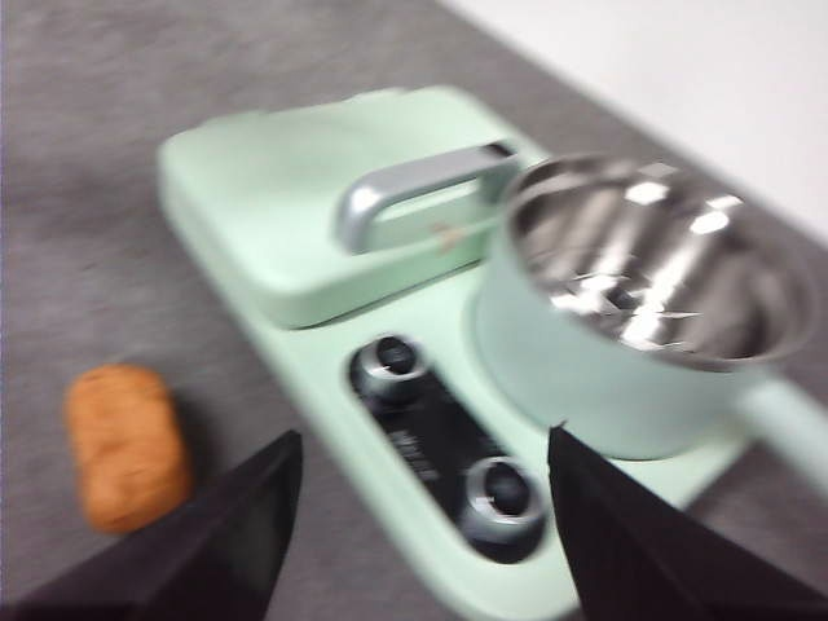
Input: left shift needed to align gripper with the potato at 127,445?
Options: No | Yes
Output: Yes
Input: how much further forward from fingertips to the potato at 127,445
Options: 23 cm | 13 cm
Output: 13 cm
